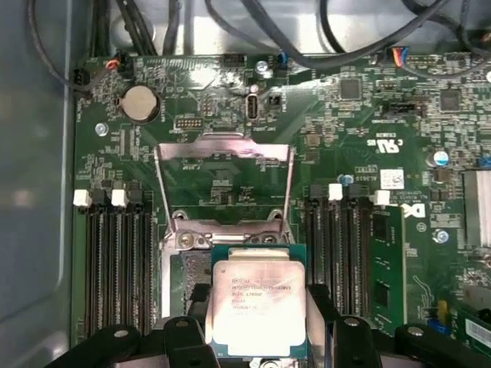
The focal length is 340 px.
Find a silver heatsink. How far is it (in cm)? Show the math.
Position in the image: (489, 189)
Endpoints: (489, 171), (489, 246)
Size in the image = 246 − 171 = 75 px
Actual size ≈ 4.0 cm
Depth = focal length × actual size / size in the image = 340 × 4.0 / 75 = 18.1 cm
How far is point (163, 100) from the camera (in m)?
0.199
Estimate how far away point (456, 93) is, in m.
0.195
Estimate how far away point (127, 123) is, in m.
0.198
